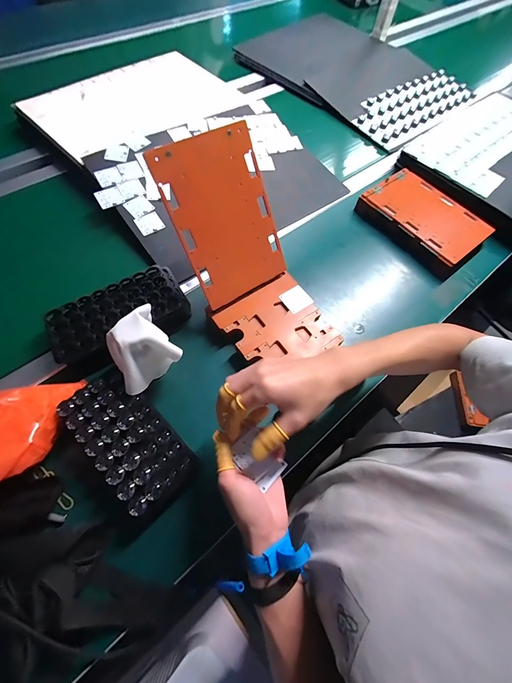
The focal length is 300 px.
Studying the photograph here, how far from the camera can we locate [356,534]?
29.5cm

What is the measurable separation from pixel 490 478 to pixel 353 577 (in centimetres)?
13.9

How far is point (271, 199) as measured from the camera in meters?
0.704

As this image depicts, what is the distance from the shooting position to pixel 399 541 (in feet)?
0.824

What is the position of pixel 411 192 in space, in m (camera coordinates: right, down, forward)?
(0.337, -0.322, 0.645)

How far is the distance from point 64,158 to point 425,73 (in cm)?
102.5

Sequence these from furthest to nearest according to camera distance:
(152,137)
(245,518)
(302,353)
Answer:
(152,137) > (302,353) > (245,518)

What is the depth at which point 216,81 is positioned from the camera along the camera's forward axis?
78.8 cm

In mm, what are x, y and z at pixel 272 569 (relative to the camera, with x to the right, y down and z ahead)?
(16, 230, 300)

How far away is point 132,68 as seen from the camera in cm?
77.8

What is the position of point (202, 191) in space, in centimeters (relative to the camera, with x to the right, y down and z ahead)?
(-7.7, -21.5, 42.6)

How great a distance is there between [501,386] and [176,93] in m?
0.930

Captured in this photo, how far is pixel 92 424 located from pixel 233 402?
0.211m

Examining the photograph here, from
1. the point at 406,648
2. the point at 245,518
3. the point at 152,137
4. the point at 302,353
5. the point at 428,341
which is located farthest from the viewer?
the point at 152,137

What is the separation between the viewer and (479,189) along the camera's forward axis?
0.637 meters

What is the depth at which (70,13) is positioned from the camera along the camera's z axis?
1.519 metres

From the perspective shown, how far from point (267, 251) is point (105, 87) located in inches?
25.88

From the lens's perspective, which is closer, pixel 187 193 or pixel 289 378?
pixel 289 378

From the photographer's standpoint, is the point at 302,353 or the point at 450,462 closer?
the point at 450,462

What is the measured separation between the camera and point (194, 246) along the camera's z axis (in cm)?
44.3

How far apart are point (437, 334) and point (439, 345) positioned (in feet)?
0.064

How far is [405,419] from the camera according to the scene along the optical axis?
2.745 ft

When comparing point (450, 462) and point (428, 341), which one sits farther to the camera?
point (428, 341)
